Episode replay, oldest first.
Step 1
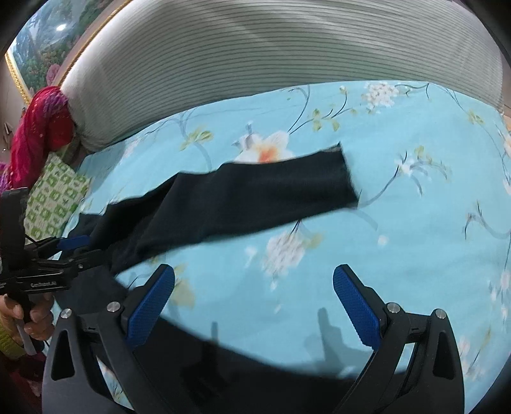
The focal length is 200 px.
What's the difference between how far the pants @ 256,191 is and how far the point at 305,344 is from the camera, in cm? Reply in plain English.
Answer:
Around 9.6 centimetres, I think.
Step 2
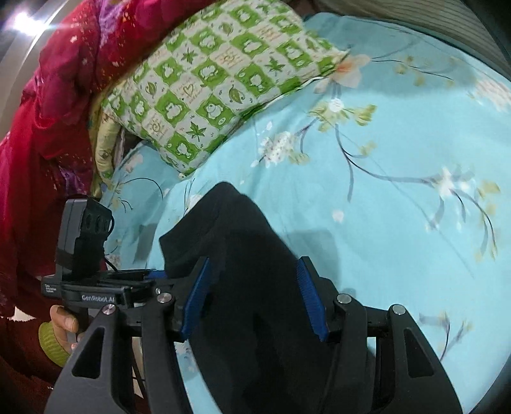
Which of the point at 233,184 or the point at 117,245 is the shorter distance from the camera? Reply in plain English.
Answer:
The point at 233,184 is closest.
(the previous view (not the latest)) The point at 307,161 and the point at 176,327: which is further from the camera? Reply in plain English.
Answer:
It's the point at 307,161.
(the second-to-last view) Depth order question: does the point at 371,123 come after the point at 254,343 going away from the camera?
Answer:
yes
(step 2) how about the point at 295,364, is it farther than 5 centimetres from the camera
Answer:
yes
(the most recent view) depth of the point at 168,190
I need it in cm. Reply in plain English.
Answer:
Maybe 30.8 centimetres.
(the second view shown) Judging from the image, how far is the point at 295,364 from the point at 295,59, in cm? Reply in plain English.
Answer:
Somewhere around 34.1 centimetres.
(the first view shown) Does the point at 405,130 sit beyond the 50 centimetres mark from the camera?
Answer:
no
